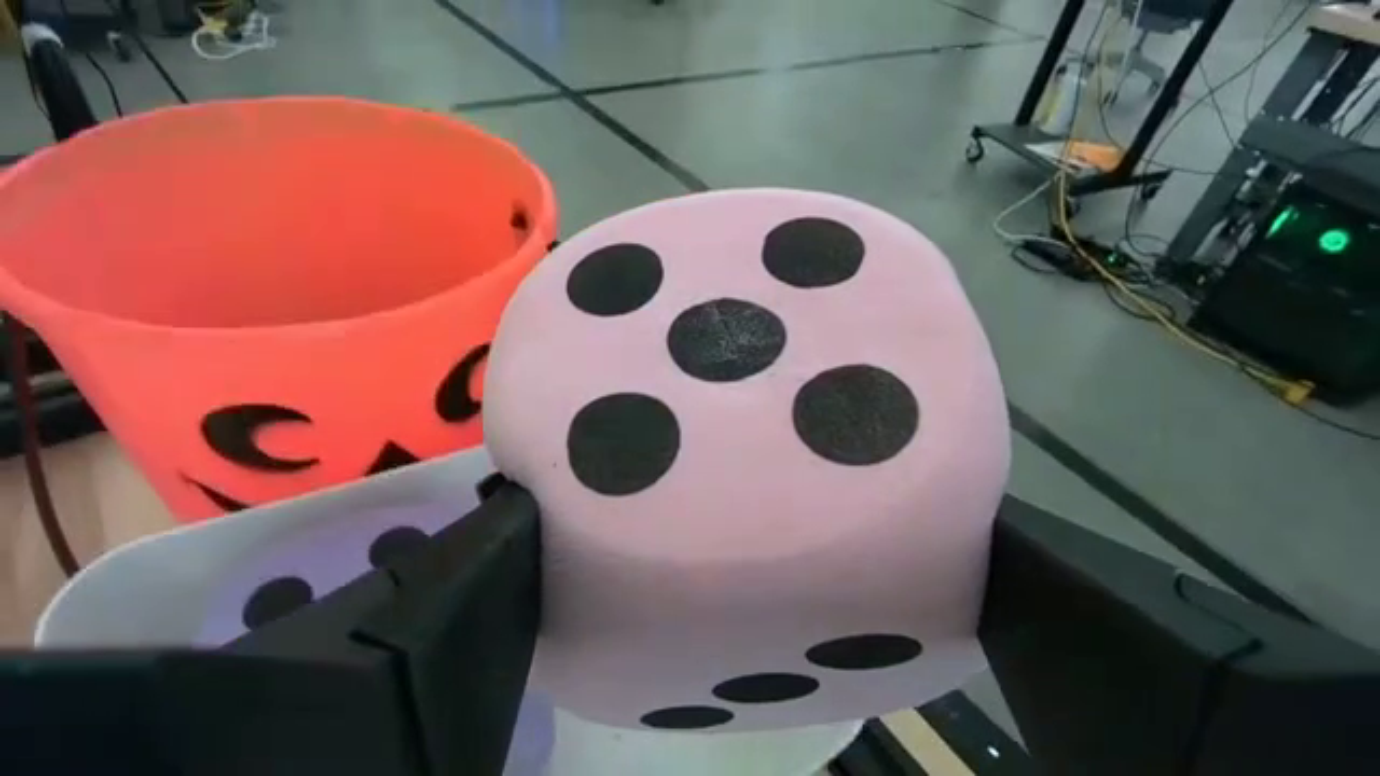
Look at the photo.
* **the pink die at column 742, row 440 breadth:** 7 centimetres.
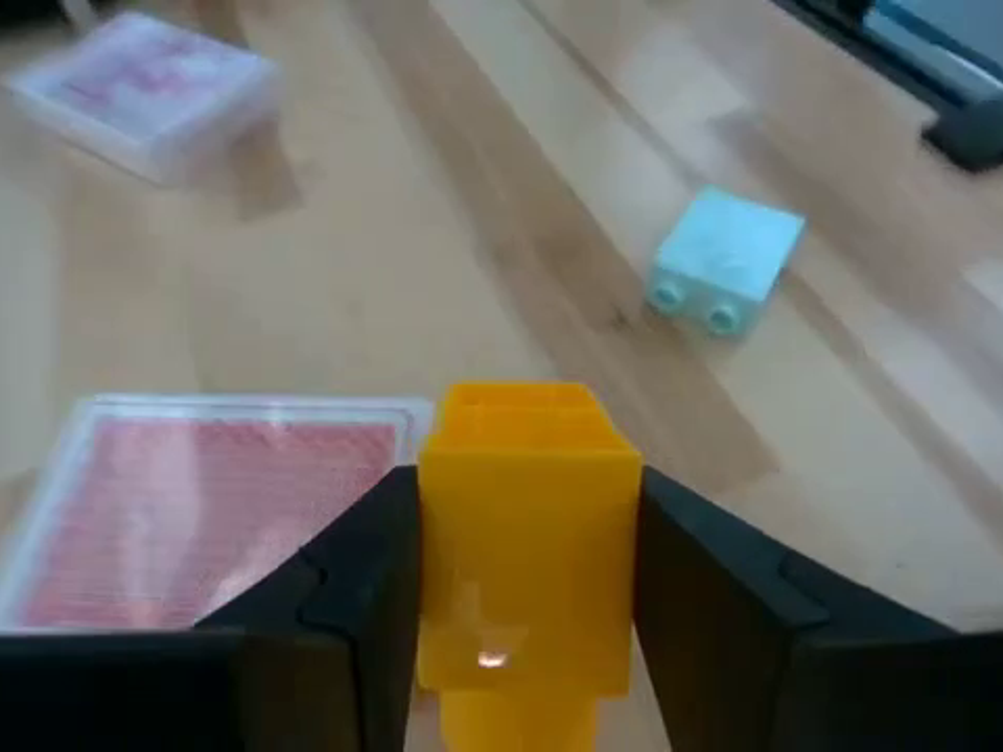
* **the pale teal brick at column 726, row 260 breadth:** 3 centimetres.
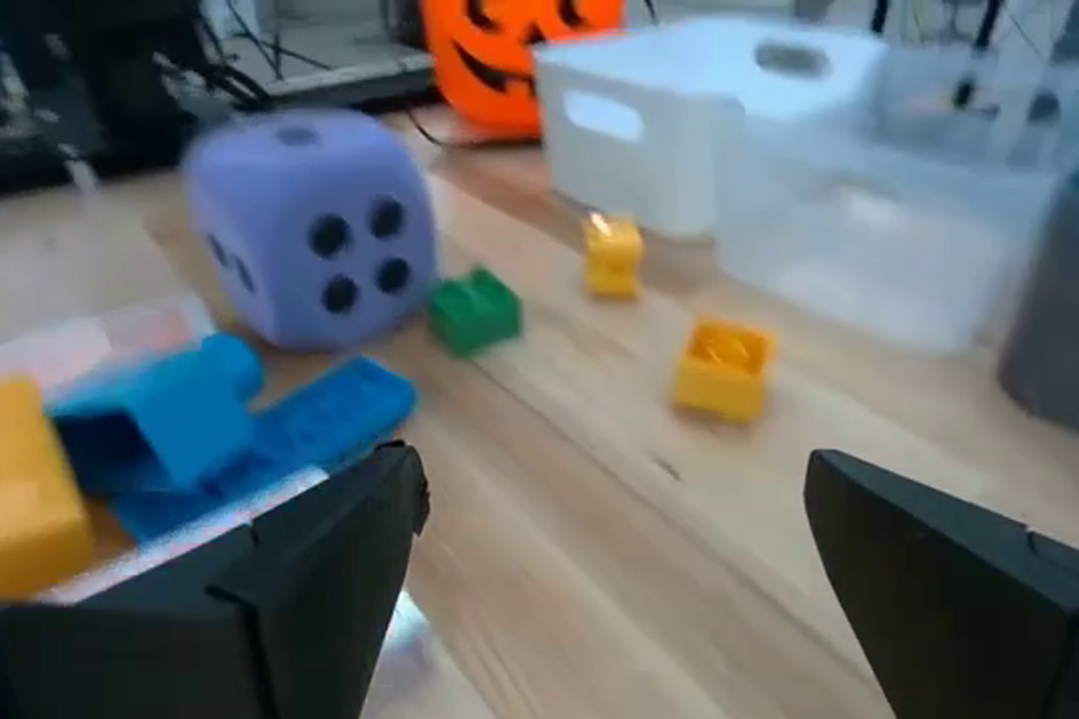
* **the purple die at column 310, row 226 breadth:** 10 centimetres.
